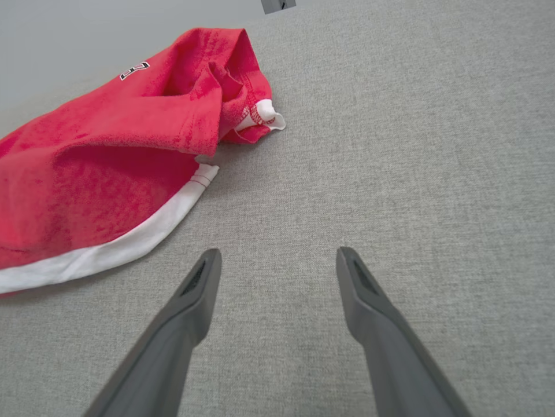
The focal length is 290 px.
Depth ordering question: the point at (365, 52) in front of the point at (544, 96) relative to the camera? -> Nope.
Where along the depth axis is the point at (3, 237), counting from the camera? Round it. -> 17 centimeters.
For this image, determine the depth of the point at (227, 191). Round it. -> 18 centimeters.
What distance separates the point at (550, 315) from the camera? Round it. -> 10 centimeters.
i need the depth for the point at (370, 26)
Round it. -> 25 centimeters.
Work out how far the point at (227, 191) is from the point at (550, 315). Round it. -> 17 centimeters.
